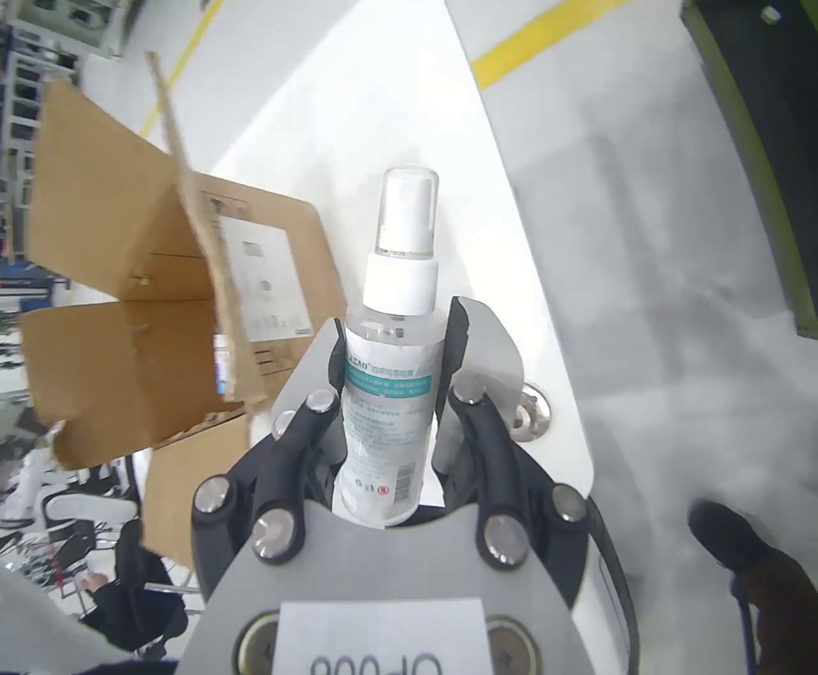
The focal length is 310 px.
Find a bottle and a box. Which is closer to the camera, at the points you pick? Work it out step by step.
Bottle: at (396, 333), depth ~ 10.5 cm
Box: at (120, 217), depth ~ 32.0 cm
Comparison: 10.5 < 32.0
Closer: bottle
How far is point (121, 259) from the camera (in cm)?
38.4
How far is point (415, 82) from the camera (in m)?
0.314
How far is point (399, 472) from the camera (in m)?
0.120
